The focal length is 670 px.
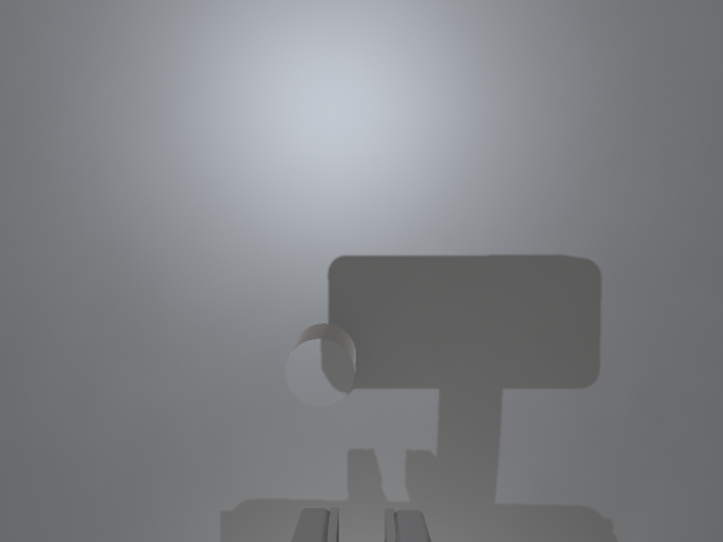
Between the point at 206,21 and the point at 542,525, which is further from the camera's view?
the point at 542,525

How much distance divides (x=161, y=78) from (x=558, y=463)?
0.219 metres

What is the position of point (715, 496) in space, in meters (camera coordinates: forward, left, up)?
(0.276, -0.145, -0.092)

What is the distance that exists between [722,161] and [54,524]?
1.003 ft

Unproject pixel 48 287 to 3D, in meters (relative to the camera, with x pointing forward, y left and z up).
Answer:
(0.267, 0.124, -0.006)

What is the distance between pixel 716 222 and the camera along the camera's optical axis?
0.855ft

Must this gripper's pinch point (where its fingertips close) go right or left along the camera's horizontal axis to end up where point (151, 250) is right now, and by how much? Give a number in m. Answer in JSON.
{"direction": "left", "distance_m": 0.083}

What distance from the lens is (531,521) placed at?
0.278m

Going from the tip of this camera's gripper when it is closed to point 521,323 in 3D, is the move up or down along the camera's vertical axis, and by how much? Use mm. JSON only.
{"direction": "up", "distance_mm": 41}

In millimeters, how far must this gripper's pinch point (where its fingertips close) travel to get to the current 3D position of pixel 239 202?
144

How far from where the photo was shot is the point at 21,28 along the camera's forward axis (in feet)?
0.832

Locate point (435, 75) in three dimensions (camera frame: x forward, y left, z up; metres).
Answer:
(0.254, -0.028, 0.074)

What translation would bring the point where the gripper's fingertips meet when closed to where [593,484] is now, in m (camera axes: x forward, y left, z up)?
(0.117, -0.095, -0.026)

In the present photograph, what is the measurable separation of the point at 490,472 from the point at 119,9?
0.762 ft

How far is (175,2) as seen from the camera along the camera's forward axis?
0.825ft

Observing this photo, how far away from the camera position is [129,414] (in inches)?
10.79

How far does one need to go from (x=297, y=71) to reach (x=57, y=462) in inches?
7.33

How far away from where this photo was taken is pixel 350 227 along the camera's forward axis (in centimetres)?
26.2

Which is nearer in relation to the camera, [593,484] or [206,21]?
[206,21]

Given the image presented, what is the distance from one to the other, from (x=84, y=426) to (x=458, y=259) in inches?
6.56

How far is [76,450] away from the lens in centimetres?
27.7

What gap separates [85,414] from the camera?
27.4 cm

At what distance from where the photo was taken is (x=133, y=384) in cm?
27.2

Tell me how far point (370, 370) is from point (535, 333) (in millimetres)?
67
